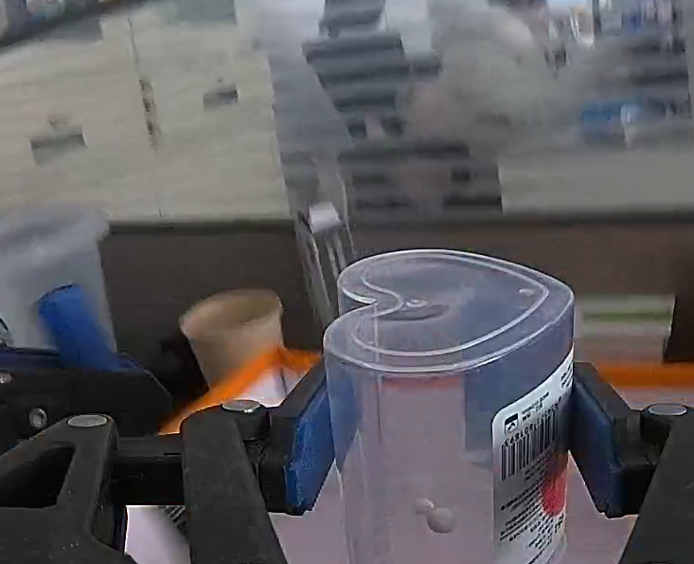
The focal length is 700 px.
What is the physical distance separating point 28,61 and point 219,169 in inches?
11.22

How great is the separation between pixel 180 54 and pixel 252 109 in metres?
0.089

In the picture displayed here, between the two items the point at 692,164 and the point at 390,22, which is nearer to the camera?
the point at 692,164

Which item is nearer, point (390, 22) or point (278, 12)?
point (390, 22)

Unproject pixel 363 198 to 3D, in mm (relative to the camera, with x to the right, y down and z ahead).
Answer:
(12, -64, 547)

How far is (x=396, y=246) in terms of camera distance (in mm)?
540

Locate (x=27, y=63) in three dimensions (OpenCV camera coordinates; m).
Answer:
(-0.355, -0.225, 0.689)

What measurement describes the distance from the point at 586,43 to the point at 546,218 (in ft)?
0.410

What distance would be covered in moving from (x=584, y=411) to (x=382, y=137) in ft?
1.405

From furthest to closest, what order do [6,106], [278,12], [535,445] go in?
[6,106] → [278,12] → [535,445]

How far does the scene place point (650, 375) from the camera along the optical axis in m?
0.309

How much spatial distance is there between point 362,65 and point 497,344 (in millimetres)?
431

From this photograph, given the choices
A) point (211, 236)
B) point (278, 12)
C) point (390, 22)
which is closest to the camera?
point (390, 22)

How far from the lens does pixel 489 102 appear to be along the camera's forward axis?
0.471m

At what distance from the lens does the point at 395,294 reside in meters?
0.131

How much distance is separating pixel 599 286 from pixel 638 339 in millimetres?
62

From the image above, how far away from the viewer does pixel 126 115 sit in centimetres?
63.9

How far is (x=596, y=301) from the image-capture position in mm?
468

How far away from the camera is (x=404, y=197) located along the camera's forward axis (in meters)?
0.529

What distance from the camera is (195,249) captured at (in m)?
0.638

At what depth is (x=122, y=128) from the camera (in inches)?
25.49

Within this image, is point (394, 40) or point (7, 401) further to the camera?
point (394, 40)

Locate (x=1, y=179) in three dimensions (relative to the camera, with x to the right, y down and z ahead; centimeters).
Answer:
(-42.6, -11.3, 78.6)
